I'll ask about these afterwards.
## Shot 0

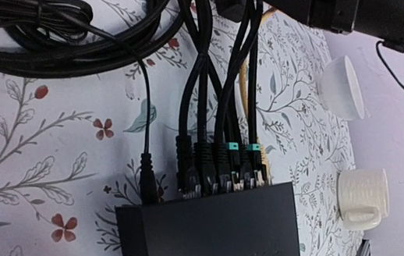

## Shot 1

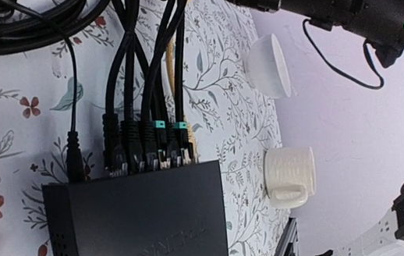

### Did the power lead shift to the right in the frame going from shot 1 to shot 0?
Yes

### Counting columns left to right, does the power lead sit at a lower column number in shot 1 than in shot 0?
Yes

